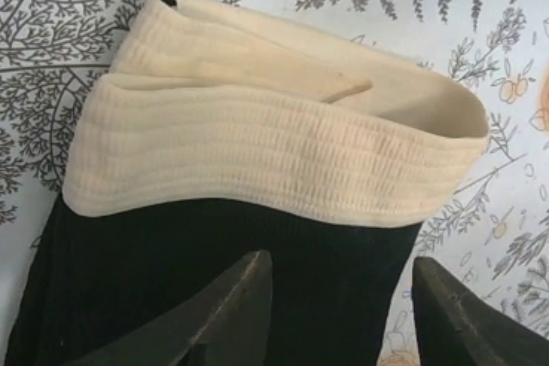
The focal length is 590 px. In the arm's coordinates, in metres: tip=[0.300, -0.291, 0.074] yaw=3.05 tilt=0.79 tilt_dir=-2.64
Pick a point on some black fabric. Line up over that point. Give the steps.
Black fabric: at (110, 273)
Where the gripper would land: (263, 216)
Error right in the picture ≈ -0.044 m
Error up in the picture ≈ -0.007 m
Picture right, in the arm's axes = (cos(yaw), sin(yaw)) = (cos(3.05), sin(3.05)) = (-0.996, 0.091)
Picture up, in the arm's axes = (-sin(yaw), cos(yaw)) = (-0.091, -0.996)
Move = error right · picture right + error up · picture up = -0.044 · (-0.996, 0.091) + (-0.007) · (-0.091, -0.996) = (0.044, 0.003) m
Target = tip + move = (0.300, -0.291) + (0.044, 0.003) = (0.344, -0.288) m
Distance to move = √(0.044² + 0.003²) = 0.044 m
Lined up to begin with (within 0.02 m)? 0.044 ≥ 0.02, so no
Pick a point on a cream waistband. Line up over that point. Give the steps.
Cream waistband: at (219, 101)
Where the gripper would land: (263, 216)
Error right in the picture ≈ -0.015 m
Error up in the picture ≈ 0.040 m
Picture right, in the arm's axes = (cos(yaw), sin(yaw)) = (cos(3.05), sin(3.05)) = (-0.996, 0.091)
Picture up, in the arm's axes = (-sin(yaw), cos(yaw)) = (-0.091, -0.996)
Move = error right · picture right + error up · picture up = -0.015 · (-0.996, 0.091) + 0.040 · (-0.091, -0.996) = (0.011, -0.041) m
Target = tip + move = (0.300, -0.291) + (0.011, -0.041) = (0.311, -0.332) m
Distance to move = √(0.011² + (-0.041)²) = 0.042 m
Lined up to begin with (within 0.02 m)? 0.042 ≥ 0.02, so no
